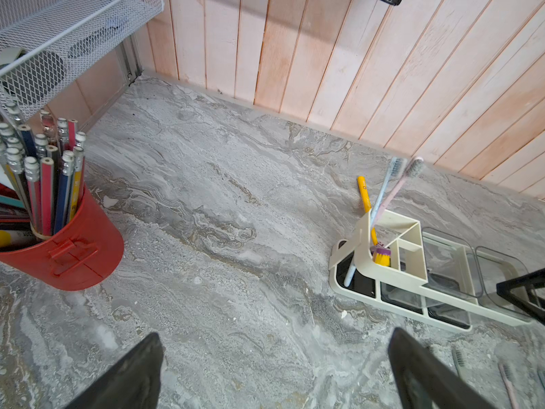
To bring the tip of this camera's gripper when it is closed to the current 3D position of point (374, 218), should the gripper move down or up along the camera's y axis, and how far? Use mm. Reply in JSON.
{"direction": "up", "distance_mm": 36}

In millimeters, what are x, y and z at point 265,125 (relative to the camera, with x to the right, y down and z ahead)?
(-15, -159, 503)

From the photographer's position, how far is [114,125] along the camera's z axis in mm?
426

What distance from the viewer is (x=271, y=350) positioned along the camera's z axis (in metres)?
0.289

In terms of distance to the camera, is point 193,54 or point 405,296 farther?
point 193,54

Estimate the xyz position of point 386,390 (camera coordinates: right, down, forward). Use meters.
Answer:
(0.148, 0.226, 0.291)

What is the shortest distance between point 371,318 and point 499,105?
1.571 ft

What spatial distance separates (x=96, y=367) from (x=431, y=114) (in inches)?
27.09

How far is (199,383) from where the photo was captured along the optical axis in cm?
25.9

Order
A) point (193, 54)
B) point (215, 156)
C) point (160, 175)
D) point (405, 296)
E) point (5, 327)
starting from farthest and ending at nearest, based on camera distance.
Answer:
point (193, 54) > point (215, 156) > point (160, 175) > point (405, 296) > point (5, 327)

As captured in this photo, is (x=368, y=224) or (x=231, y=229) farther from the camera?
(x=231, y=229)

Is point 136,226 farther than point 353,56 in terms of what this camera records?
No

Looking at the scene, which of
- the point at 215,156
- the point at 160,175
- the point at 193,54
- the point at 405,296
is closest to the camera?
the point at 405,296

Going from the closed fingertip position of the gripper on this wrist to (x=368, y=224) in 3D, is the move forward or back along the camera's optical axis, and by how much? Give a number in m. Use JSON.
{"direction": "forward", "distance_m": 0.183}

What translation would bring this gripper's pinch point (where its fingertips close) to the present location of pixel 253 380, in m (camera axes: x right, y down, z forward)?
(-0.024, 0.145, 0.176)

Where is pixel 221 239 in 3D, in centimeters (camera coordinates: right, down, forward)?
(-7.9, 5.1, 35.3)

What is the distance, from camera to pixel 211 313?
299 mm

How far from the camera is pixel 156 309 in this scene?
11.38 inches

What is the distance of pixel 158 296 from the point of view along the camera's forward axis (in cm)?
29.7

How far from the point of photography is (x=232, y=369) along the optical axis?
272 mm

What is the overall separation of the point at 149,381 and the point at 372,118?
0.581 meters

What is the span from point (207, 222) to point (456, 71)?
0.526 m

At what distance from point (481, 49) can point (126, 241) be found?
2.138ft

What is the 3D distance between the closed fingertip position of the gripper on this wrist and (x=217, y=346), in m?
0.229

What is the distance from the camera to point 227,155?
0.441 metres

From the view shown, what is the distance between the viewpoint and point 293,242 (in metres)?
0.374

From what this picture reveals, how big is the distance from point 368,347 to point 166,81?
1.994ft
